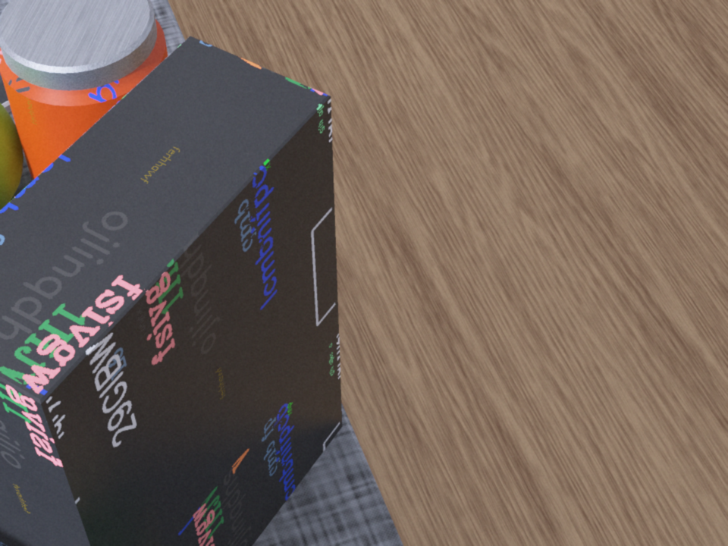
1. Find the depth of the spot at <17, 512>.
46.2cm
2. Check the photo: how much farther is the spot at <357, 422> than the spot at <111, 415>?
109.0cm
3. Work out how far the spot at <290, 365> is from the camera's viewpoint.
53.1cm
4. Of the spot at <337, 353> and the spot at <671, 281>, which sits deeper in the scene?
the spot at <671, 281>
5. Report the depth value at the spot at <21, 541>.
48.4cm
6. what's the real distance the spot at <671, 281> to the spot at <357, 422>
44.3cm
